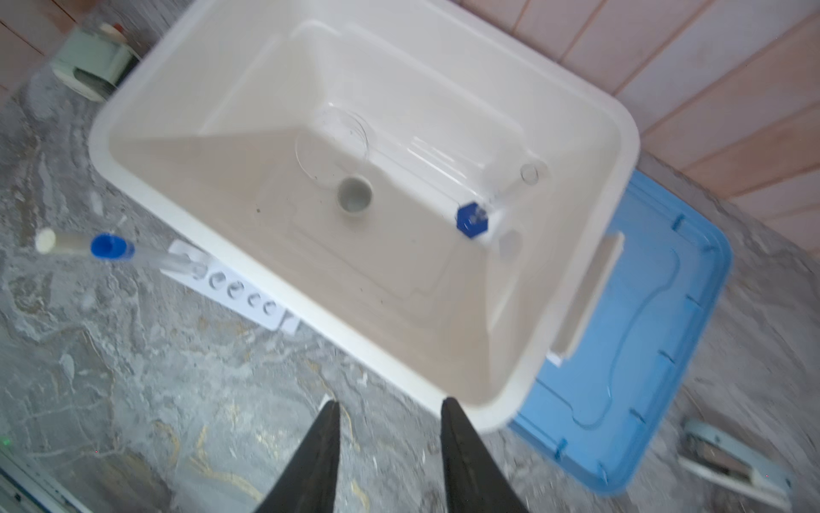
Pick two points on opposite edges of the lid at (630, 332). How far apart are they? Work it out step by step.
True size ~ 33.7 cm
Edges: (564, 469), (691, 207)
Size in the image = sqrt((691 - 564)**2 + (469 - 207)**2) = 291 px
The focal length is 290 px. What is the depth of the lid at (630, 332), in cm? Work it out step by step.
Depth = focal length * true size / size in the image = 290 * 33.7 / 291 = 33.6 cm
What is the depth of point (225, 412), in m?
0.323
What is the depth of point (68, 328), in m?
0.334
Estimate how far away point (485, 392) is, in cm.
17.8
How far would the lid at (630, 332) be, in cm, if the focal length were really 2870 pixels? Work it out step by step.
Depth = focal length * true size / size in the image = 2870 * 33.7 / 291 = 332.4 cm
